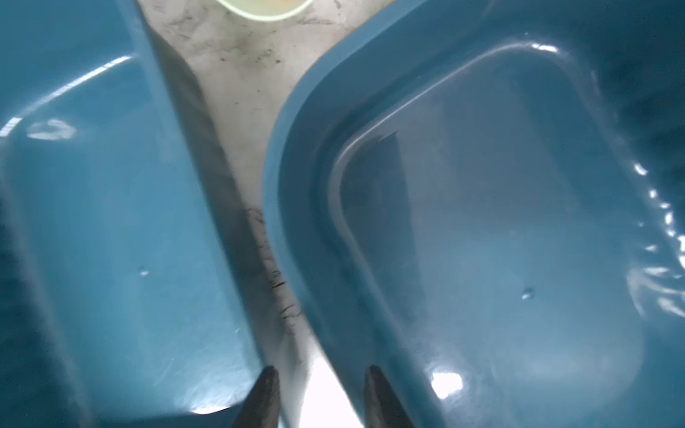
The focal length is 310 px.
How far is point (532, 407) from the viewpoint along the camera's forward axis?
0.520ft

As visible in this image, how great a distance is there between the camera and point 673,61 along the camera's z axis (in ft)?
0.415

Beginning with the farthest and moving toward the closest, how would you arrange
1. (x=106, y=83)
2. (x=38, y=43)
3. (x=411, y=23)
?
(x=106, y=83)
(x=38, y=43)
(x=411, y=23)

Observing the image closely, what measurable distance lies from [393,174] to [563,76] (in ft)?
0.290

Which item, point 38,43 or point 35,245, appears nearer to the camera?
point 38,43

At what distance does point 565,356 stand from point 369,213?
115 millimetres

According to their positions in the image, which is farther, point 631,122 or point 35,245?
point 35,245

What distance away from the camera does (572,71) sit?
0.150 meters

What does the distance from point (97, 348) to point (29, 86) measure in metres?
0.141

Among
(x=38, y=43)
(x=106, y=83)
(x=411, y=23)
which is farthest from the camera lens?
(x=106, y=83)

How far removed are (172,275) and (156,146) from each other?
68 mm

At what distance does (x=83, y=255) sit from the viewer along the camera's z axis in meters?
0.170

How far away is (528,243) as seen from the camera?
0.512ft

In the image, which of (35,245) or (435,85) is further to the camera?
(35,245)

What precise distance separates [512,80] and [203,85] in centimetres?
15.8

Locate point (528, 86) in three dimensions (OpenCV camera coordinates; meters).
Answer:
(0.088, -0.056, 0.152)

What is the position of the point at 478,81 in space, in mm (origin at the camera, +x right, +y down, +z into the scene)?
(64, -59, 151)

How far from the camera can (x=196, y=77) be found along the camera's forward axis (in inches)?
6.46

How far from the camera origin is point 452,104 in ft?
0.498

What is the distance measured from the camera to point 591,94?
0.492 ft

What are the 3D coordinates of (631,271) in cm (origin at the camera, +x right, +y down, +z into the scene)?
(13.5, 2.5, 15.3)

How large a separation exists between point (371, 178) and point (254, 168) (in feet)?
0.207

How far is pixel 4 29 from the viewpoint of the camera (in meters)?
0.123
